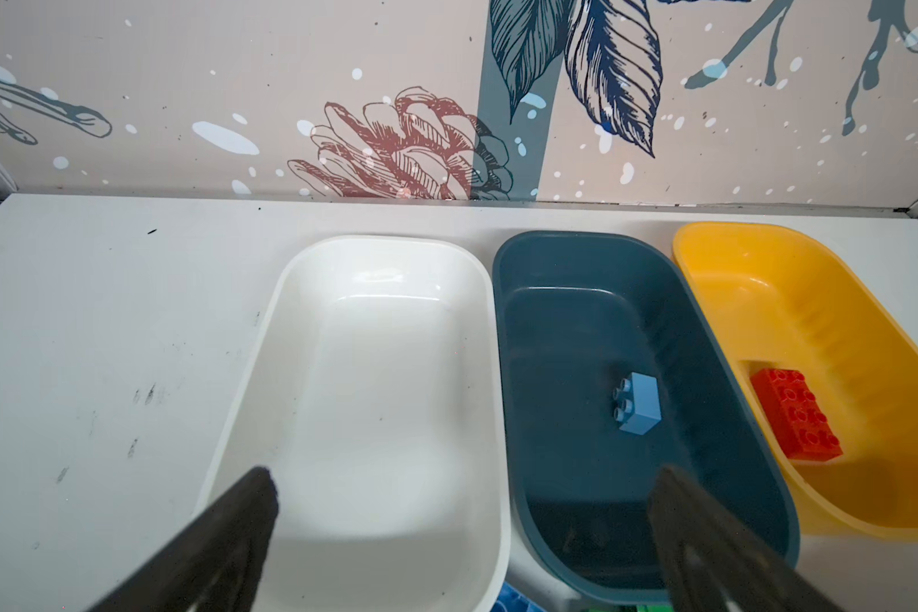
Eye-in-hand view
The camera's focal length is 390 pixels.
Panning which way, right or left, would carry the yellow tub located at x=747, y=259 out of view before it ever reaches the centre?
left
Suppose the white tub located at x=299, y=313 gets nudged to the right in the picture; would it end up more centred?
yes
